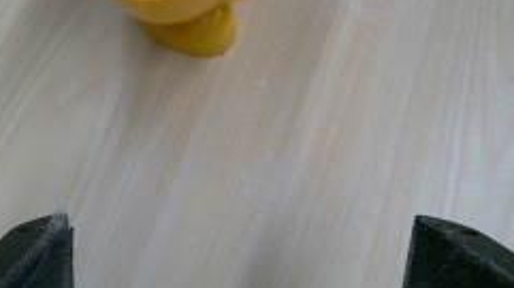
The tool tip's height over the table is 6.6 centimeters.
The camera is 17.6 centimeters above the table.
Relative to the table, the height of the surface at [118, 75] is 0.0 centimeters.
